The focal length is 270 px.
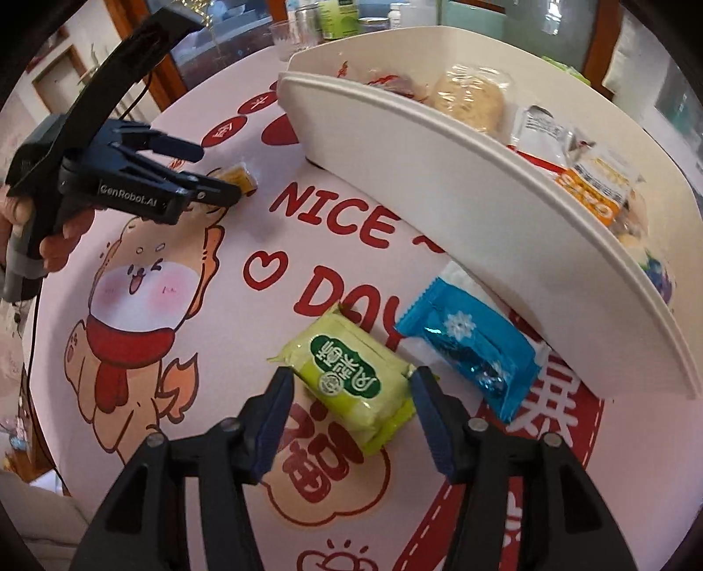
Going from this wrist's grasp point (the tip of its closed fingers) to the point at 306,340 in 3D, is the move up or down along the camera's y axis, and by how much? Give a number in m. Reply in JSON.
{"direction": "up", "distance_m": 0.019}

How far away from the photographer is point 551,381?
121 mm

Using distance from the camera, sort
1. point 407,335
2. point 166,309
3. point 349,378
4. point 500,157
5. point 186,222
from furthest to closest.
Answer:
1. point 186,222
2. point 166,309
3. point 407,335
4. point 349,378
5. point 500,157

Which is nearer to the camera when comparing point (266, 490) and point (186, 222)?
point (266, 490)

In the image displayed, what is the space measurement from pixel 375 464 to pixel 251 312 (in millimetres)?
111

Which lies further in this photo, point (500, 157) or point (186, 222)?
point (186, 222)

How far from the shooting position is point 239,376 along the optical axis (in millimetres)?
141

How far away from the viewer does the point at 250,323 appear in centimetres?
15.2

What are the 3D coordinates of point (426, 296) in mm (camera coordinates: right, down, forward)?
(38, -3, 135)

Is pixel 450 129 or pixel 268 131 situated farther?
pixel 268 131

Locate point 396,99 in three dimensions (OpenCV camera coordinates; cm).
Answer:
(1.8, -8.2, 8.5)

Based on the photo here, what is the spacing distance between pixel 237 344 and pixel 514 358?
150mm

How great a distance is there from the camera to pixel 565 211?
6.4cm

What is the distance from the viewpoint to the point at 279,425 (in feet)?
0.276

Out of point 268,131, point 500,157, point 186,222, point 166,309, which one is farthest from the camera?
point 268,131

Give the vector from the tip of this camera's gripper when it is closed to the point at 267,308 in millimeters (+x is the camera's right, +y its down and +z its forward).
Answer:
(-52, -33, 25)

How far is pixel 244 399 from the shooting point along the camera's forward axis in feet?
0.445

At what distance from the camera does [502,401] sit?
0.107m

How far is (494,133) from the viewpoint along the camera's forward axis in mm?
140

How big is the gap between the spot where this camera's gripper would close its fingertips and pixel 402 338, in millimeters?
33

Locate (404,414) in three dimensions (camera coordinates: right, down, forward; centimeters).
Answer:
(2.4, 5.3, 11.8)

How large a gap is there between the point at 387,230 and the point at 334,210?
0.132 feet

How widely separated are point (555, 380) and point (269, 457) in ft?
0.506

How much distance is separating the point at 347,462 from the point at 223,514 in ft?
0.302

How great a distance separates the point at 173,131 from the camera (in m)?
0.279

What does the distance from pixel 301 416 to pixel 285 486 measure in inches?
1.66

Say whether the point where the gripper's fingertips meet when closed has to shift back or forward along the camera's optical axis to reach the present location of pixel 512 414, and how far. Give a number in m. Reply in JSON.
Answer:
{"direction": "back", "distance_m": 0.024}
